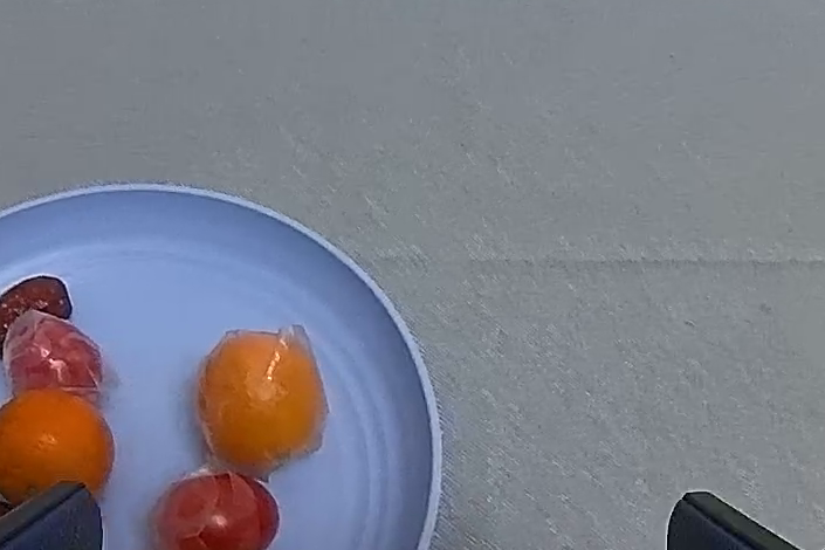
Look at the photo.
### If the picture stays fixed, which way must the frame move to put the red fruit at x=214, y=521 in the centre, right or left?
left

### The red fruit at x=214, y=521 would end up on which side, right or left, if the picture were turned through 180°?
right

